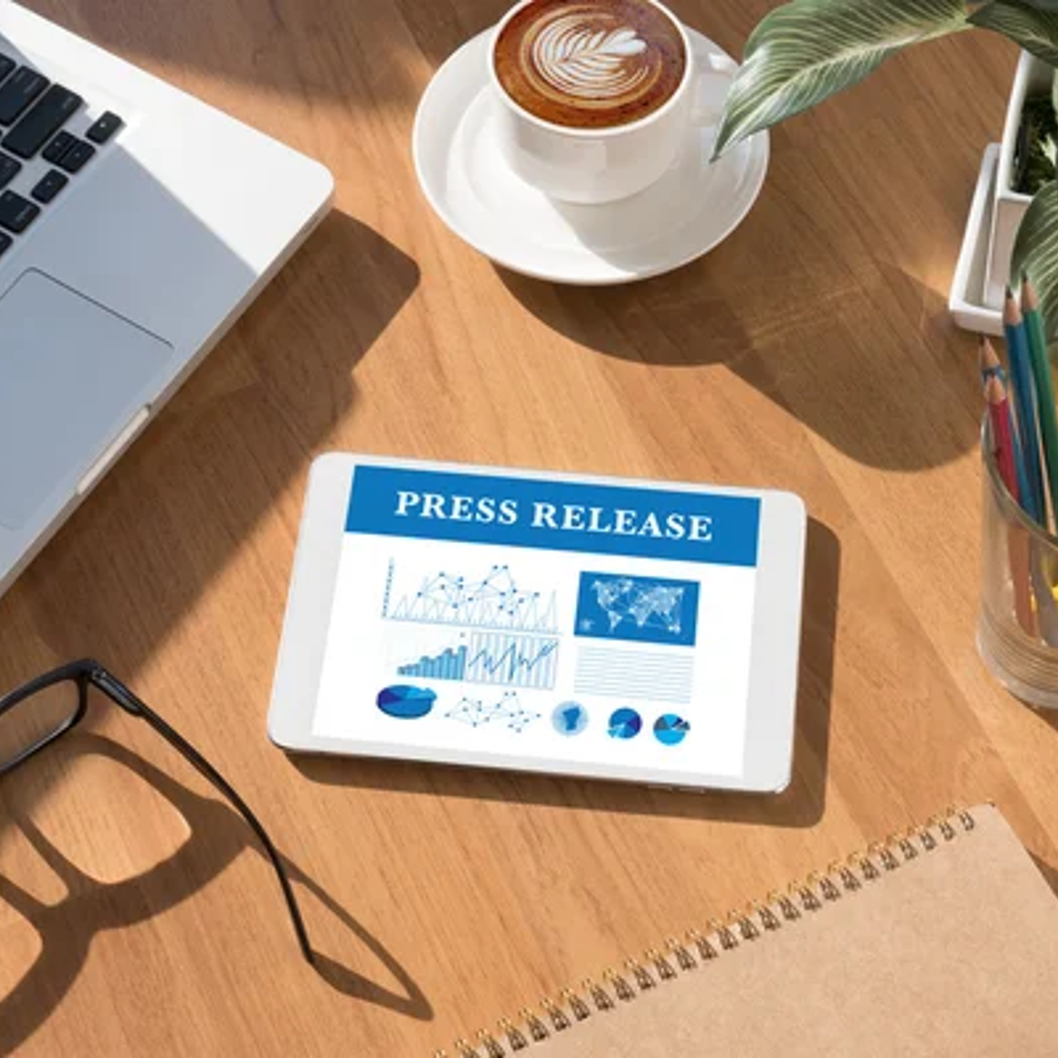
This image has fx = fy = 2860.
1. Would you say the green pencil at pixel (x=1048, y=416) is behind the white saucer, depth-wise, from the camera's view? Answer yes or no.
No.
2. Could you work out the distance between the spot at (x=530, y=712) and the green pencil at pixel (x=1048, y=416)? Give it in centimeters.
23.8 cm.
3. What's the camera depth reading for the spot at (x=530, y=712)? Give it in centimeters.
110.2 cm.
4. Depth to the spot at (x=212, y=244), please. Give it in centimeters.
118.1 cm.
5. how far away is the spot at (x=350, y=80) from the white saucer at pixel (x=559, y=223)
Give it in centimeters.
13.2 cm.
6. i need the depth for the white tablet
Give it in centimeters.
111.6 cm.
